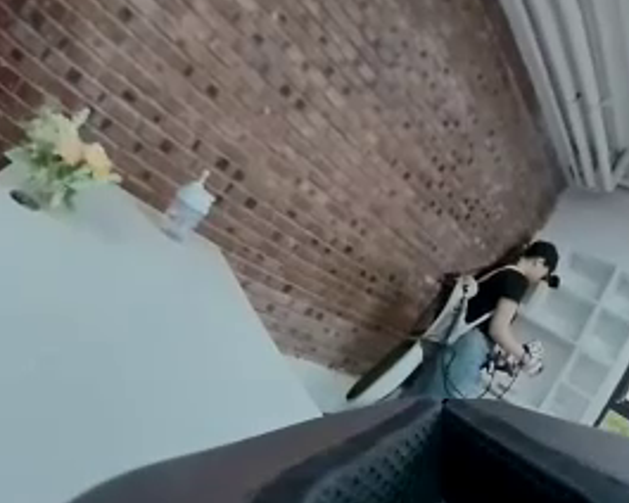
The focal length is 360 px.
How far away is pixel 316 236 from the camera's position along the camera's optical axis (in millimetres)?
1663

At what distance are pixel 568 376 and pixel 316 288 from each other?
1800 millimetres

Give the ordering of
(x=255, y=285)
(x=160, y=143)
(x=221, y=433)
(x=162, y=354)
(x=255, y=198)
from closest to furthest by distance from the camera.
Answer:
(x=221, y=433)
(x=162, y=354)
(x=160, y=143)
(x=255, y=198)
(x=255, y=285)

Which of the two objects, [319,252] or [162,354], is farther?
[319,252]

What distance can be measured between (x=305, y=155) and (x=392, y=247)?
2.444ft

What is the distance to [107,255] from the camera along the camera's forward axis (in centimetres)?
67.9

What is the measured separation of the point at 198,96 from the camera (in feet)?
3.960

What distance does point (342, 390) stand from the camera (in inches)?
85.93

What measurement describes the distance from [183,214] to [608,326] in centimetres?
253.8

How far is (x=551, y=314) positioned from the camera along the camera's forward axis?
2.209 m

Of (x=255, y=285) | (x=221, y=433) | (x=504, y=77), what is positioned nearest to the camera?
(x=221, y=433)

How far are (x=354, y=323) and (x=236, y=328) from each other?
130.9 cm

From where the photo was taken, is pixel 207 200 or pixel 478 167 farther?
pixel 478 167

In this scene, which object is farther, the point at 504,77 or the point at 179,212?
the point at 504,77

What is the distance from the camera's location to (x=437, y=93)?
1.630 metres

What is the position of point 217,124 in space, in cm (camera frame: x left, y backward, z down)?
(35.9, -127.5, -44.0)

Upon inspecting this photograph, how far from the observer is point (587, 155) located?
6.712 ft

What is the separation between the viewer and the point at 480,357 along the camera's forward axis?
159.1cm

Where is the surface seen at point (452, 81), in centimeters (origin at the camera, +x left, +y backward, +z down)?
(-67.1, -163.3, -89.0)

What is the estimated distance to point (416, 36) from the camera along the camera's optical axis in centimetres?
144.1

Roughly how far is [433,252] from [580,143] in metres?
1.381

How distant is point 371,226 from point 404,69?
0.780 meters

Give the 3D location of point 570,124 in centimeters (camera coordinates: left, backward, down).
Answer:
(-170.5, -191.9, -88.3)
